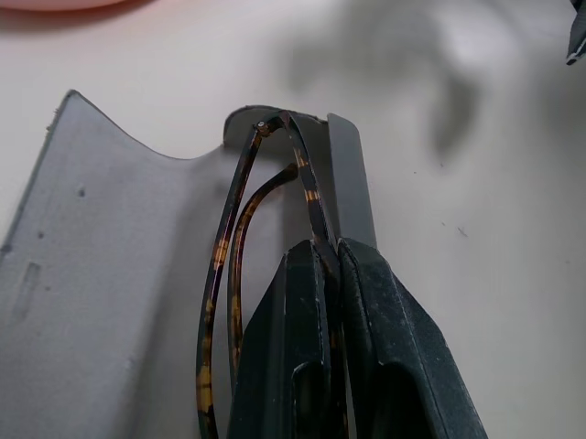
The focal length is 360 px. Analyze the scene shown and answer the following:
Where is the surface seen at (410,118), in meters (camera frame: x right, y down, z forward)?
(0.062, -0.055, 0.191)

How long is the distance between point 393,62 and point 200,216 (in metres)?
0.152

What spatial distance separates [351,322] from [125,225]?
0.345ft

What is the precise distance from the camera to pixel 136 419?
10.8cm

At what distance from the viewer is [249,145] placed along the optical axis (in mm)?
132

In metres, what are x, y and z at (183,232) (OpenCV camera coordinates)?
(-0.043, 0.004, 0.141)

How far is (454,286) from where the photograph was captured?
144 millimetres

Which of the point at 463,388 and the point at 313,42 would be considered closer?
the point at 463,388

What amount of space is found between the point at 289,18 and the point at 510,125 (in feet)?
0.485

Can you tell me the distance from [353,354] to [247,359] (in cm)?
1.8

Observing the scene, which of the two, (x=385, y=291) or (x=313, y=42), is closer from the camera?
(x=385, y=291)

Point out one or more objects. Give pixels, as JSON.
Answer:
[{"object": "glasses", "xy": [240, 238]}]

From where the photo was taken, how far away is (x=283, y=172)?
0.143m

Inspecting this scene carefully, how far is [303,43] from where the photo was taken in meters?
0.217

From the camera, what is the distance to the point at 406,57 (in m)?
0.219

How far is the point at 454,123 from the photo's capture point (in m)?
0.193

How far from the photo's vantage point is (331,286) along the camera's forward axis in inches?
3.06

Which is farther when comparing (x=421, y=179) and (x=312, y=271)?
(x=421, y=179)
